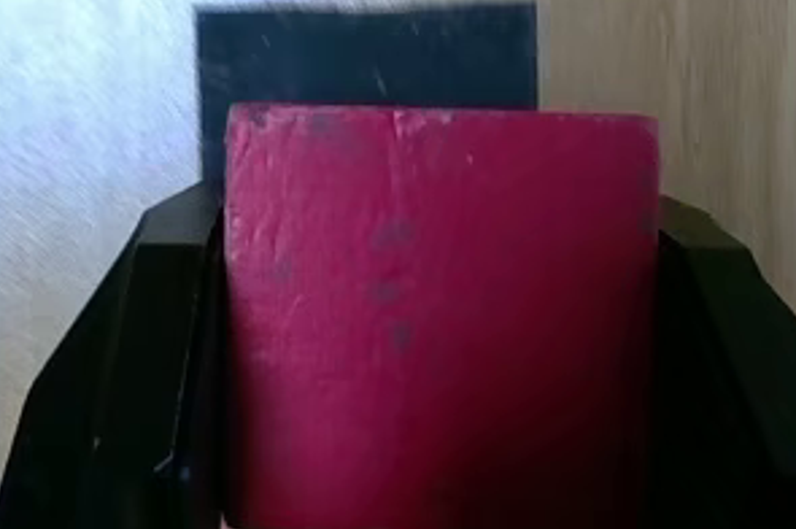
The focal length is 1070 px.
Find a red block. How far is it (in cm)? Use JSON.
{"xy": [438, 271], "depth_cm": 10.4}
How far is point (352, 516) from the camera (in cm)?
10.3
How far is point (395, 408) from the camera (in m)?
0.103
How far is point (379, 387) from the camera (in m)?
0.103
